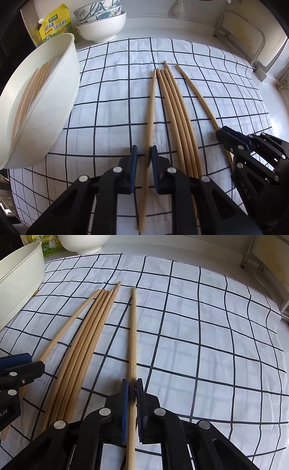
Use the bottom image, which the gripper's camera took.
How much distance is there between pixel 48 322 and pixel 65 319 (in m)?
0.027

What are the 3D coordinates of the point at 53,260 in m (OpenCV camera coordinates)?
(-0.213, -0.224, 0.239)

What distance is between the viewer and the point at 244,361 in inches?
5.72

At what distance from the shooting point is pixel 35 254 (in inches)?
5.69

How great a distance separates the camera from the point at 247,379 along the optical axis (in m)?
0.134

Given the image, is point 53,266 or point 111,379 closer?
point 111,379

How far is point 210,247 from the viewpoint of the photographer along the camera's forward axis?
28.9 cm

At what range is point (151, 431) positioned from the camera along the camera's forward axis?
0.070 m

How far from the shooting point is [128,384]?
0.404 ft

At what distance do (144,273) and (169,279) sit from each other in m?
0.041

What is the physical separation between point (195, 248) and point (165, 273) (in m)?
0.222

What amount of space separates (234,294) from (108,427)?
249mm

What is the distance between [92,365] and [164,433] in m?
0.099

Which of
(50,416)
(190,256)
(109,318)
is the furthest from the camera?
(190,256)

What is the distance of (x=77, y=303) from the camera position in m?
0.177

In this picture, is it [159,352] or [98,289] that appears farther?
[98,289]

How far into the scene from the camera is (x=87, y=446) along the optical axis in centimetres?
5.0

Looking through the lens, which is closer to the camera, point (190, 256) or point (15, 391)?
point (15, 391)

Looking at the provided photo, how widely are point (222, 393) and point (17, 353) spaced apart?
0.252 m

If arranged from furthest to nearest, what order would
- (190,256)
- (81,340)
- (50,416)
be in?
(190,256), (81,340), (50,416)

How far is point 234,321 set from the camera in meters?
0.179

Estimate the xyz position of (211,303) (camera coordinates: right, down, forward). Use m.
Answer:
(0.102, -0.073, 0.192)

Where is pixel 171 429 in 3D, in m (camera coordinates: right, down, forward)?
(0.015, 0.039, 0.065)
